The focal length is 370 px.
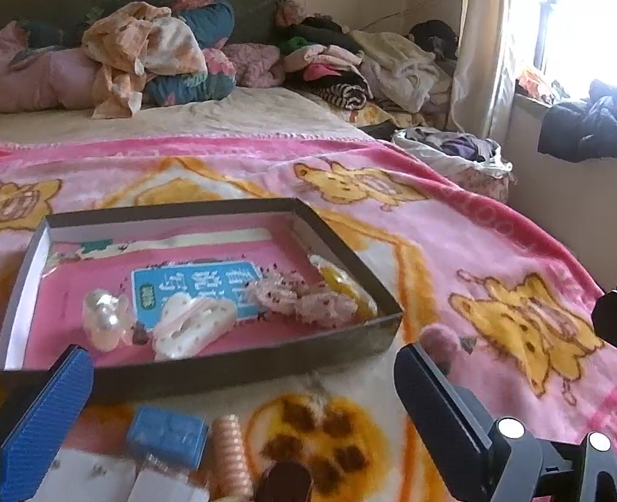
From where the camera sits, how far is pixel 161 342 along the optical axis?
0.758 feet

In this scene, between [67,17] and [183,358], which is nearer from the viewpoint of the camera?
[183,358]

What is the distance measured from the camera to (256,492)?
6.85 inches

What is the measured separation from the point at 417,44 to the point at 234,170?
1.827m

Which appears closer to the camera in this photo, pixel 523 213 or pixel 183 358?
pixel 183 358

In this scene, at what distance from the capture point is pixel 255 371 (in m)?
0.243

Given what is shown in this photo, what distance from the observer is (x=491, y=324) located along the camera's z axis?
13.54 inches

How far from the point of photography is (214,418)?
8.63 inches

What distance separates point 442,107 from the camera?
1736 millimetres

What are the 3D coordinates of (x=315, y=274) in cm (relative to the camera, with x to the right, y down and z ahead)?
(0.8, 2.4, 38.4)

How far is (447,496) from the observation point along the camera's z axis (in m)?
0.197

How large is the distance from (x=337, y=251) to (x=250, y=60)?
4.905 feet

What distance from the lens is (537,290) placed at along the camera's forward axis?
428 millimetres

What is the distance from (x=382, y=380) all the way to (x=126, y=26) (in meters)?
1.219

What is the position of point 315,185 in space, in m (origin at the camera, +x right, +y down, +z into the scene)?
(0.013, -0.104, 0.593)

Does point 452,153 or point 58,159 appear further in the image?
point 452,153

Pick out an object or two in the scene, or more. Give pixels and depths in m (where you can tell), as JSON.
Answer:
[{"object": "spiral hair tie", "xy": [229, 452]}, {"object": "shallow dark box", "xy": [363, 339], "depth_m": 0.277}, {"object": "pink pompom", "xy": [441, 342], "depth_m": 0.281}]

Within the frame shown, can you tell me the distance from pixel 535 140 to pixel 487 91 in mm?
337
